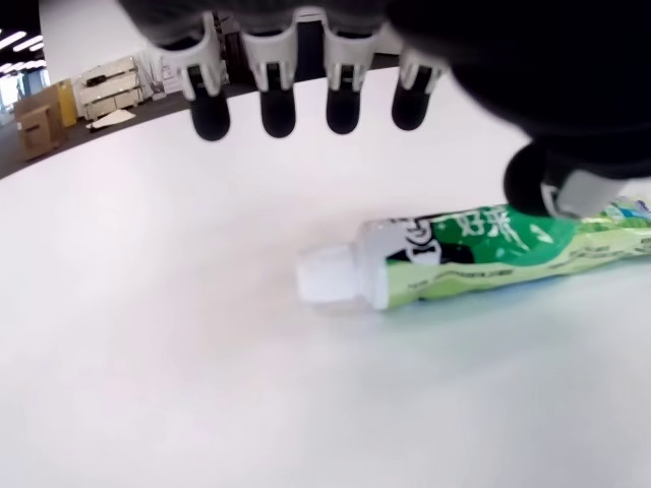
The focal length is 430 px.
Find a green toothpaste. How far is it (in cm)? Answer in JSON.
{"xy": [401, 261], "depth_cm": 14.1}
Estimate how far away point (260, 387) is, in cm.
13.3
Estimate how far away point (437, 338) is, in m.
0.14
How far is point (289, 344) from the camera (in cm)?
14.8
